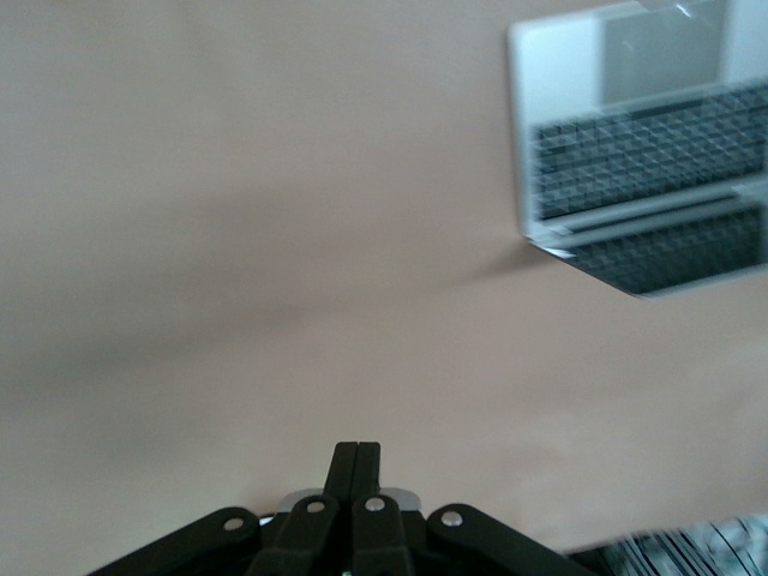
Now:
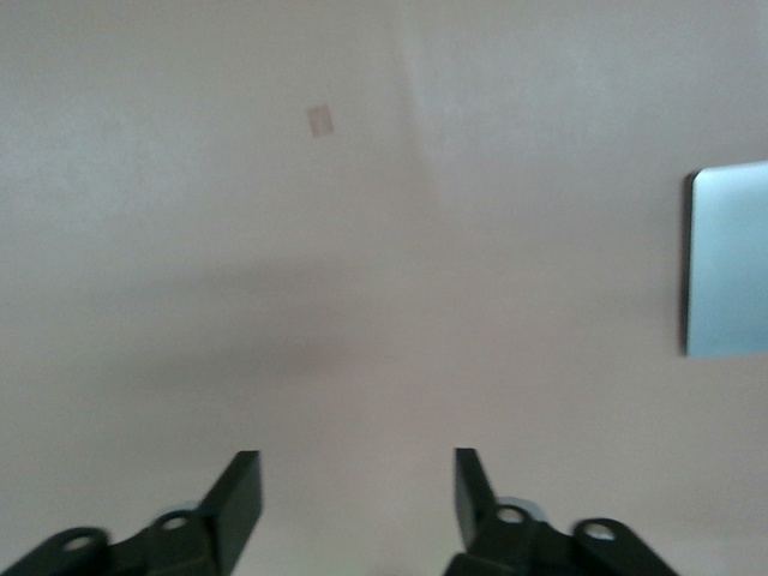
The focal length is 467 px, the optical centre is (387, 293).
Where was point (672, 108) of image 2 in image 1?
out of view
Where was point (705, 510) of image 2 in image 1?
[551, 382]
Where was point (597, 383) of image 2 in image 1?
[433, 273]
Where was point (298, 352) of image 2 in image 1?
[90, 278]
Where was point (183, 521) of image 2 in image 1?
on the gripper
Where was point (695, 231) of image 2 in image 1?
[515, 93]
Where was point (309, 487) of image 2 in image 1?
[146, 423]
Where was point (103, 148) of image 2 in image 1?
out of view
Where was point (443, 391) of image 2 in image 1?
[270, 302]
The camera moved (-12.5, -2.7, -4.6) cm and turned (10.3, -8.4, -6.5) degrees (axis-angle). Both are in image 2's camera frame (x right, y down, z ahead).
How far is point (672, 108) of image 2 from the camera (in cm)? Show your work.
Same point in image 1: out of view, so can't triangulate
Estimated depth: about 47.3 cm
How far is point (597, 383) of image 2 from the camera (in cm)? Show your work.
Same point in image 1: (433, 273)
Lens distortion: small
Without the rotation = (433, 273) rotated by (-10.3, 8.4, 6.5) degrees = (502, 367)
Parallax in x = 502 - 597 = -95 px
Pixels from centre = 502 - 387 = 115 px
Depth = (focal length * move right - pixels from centre * move ahead) / parallax = (467 * (-12.5) - 115 * (-4.6)) / (-95) = (-5837.5 - (-529)) / (-95) = -5308.5 / (-95) = 55.9 cm
